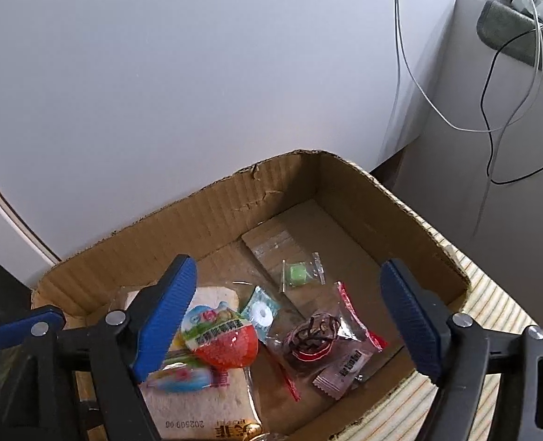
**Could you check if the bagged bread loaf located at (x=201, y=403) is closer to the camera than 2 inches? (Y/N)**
N.

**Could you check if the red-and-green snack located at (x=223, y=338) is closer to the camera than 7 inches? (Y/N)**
Y.

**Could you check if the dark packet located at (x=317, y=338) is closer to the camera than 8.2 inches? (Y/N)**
Y.

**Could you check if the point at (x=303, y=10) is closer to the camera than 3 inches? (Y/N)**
N.

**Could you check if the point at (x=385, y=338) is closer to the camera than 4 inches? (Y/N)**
N.

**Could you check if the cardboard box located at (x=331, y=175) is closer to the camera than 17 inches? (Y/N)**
Y.

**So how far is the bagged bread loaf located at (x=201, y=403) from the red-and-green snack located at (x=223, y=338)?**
The actual distance between the bagged bread loaf located at (x=201, y=403) and the red-and-green snack located at (x=223, y=338) is close to 1.7 inches.

